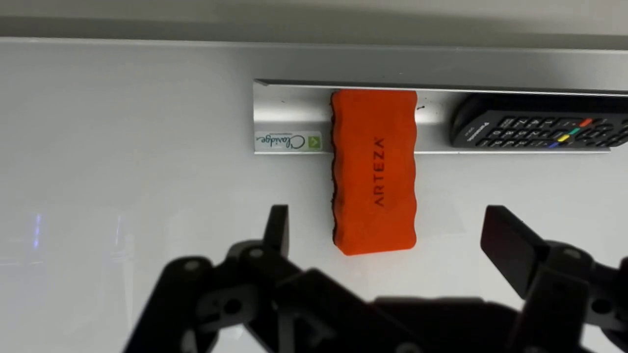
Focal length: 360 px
- Compare the depth of point (324, 45) and point (303, 315). Which is farther?
[a] point (303, 315)
[b] point (324, 45)
- b
- Check: point (407, 125) nearer than 11 cm to camera?
[a] No
[b] Yes
- a
- Quick one: point (127, 124) or point (564, 281), which is farther out from the camera?
[a] point (564, 281)
[b] point (127, 124)
- b
- closer one? point (169, 108) / point (601, 54)
[a] point (601, 54)
[b] point (169, 108)
- b
- what's the real distance point (601, 54) to point (564, 281)
[a] 37.3 cm
[b] 81.3 cm
[c] 7.9 cm
[d] 17.1 cm
- a
